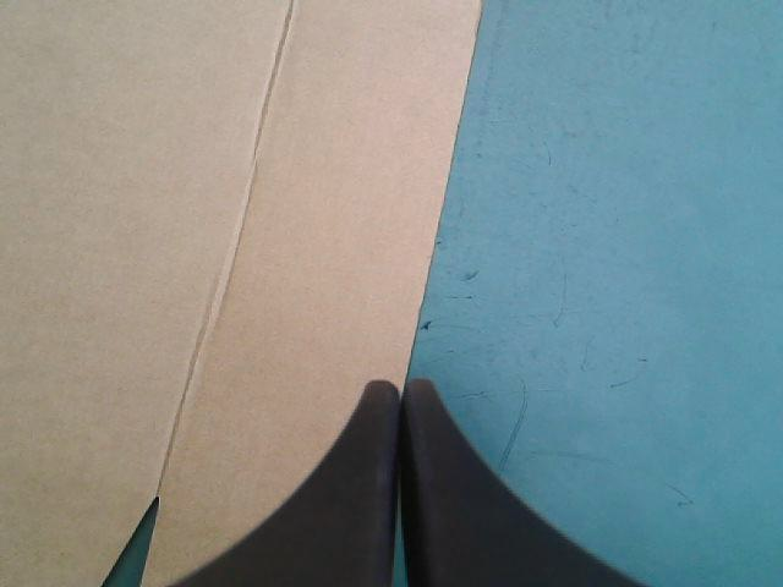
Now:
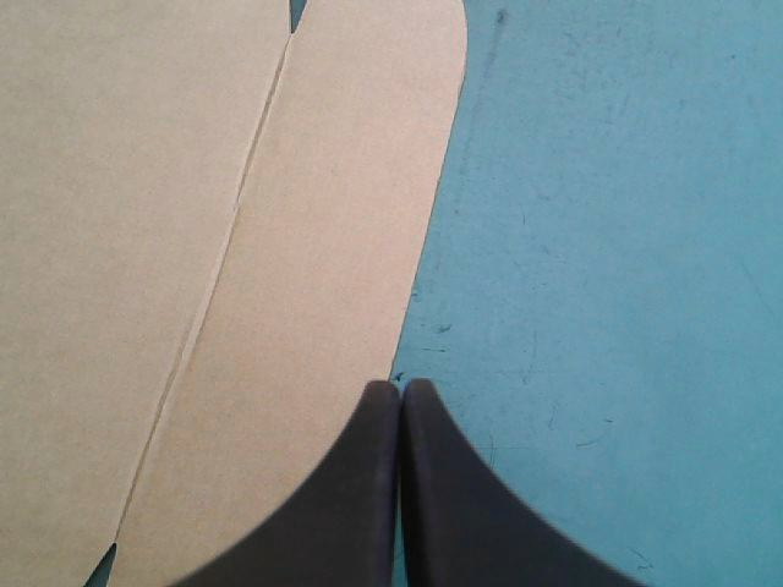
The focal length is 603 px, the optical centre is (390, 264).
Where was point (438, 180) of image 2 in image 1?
[458, 123]
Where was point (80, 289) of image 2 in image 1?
[105, 252]
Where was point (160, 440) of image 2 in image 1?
[195, 397]
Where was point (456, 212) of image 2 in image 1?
[479, 155]
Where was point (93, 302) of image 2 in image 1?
[119, 265]
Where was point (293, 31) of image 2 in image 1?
out of view
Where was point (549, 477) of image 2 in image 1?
[584, 418]
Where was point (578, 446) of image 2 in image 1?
[612, 387]
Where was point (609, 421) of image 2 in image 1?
[644, 360]
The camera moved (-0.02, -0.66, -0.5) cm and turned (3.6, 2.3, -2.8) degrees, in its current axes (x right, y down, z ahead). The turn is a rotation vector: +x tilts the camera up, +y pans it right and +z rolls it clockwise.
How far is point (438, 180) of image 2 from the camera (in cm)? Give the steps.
Same point in image 1: (458, 123)
Lens distortion: small
Corrected for the turn = (458, 123) rotated by (-3.6, -2.3, 2.8) degrees = (439, 166)
Disparity in y = 166 - 180 = -14 px
Pixels from centre = 166 - 264 = -98 px
Depth = (focal length * move down - pixels from centre * move ahead) / disparity = (603 * (-0.66) - (-98) * (-0.5)) / (-14) = (-397.98 - 49) / (-14) = -446.98 / (-14) = 31.9 cm
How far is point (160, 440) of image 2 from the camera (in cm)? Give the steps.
Same point in image 1: (195, 397)
Lens distortion: small
Corrected for the turn = (195, 397) rotated by (-3.6, -2.3, 2.8) degrees = (157, 429)
Disparity in y = 429 - 440 = -11 px
Pixels from centre = 429 - 264 = 165 px
Depth = (focal length * move down - pixels from centre * move ahead) / disparity = (603 * (-0.66) - 165 * (-0.5)) / (-11) = (-397.98 - (-82.5)) / (-11) = -315.48 / (-11) = 28.7 cm
